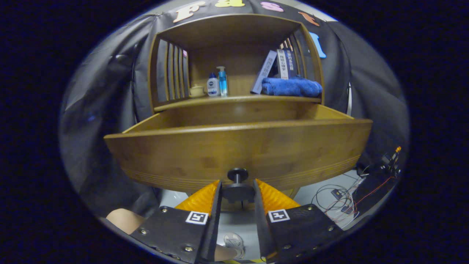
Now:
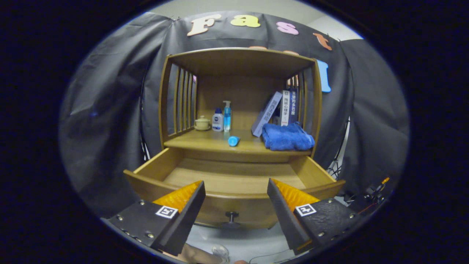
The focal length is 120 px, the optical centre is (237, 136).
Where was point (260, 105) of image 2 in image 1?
[256, 69]
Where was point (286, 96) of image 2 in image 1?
[281, 54]
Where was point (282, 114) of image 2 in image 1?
[281, 70]
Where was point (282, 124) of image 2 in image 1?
[282, 78]
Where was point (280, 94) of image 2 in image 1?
[275, 52]
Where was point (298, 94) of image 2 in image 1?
[293, 53]
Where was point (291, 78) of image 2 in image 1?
[283, 42]
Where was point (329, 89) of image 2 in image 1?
[324, 55]
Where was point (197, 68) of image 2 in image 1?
[186, 42]
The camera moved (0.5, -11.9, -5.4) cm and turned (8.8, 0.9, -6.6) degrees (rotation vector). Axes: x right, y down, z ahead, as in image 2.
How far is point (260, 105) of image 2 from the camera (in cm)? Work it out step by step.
In image 1: (256, 69)
Lens distortion: too large to triangulate
Depth ≈ 68.5 cm
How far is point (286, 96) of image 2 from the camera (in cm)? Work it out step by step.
In image 1: (281, 54)
Lens distortion: too large to triangulate
Depth ≈ 49.8 cm
